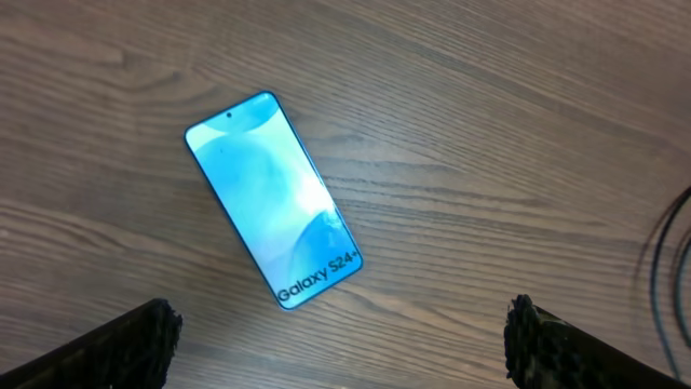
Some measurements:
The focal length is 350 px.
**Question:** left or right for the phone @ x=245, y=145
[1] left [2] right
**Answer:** [1]

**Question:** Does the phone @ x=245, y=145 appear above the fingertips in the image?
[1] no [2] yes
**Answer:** [2]

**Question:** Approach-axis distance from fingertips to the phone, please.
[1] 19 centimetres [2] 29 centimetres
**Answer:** [1]

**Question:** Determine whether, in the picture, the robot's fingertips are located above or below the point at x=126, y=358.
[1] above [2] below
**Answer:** [1]

